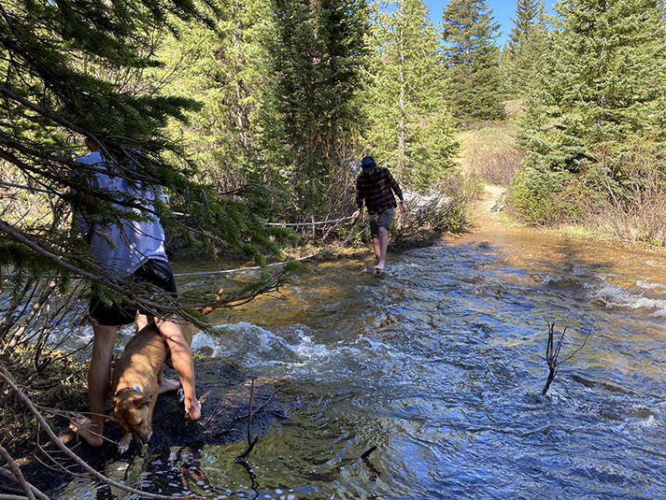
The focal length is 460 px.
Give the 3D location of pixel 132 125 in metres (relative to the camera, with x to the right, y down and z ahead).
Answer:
(-0.90, -0.56, 2.06)

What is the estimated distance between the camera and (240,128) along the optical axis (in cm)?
1337

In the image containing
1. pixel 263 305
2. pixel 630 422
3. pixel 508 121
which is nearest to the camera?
pixel 630 422

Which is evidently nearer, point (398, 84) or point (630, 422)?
point (630, 422)

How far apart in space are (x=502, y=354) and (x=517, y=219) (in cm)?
1244

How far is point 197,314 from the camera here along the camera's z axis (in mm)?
2032

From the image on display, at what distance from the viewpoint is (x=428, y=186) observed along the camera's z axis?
45.5 feet

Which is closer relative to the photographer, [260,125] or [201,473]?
[201,473]

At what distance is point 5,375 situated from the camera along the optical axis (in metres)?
1.56

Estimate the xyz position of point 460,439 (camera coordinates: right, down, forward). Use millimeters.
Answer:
(996, 1485, 3539)

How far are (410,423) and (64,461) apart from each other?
2532 mm

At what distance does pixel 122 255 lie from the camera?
2997 mm

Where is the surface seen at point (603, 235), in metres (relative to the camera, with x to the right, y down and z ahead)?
(7.65, -0.42, 12.70)

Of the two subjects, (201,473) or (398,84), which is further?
(398,84)

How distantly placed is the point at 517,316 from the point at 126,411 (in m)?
5.46

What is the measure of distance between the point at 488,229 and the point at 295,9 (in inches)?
389

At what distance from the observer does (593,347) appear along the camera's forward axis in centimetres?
537

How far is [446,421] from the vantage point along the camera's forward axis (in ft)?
12.5

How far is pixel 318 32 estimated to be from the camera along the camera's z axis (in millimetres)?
10737

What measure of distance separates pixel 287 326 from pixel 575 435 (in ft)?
12.0

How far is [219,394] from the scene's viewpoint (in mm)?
3952

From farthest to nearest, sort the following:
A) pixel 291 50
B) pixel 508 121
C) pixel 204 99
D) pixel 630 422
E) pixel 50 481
pixel 508 121
pixel 204 99
pixel 291 50
pixel 630 422
pixel 50 481

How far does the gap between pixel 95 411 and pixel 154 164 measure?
200 cm
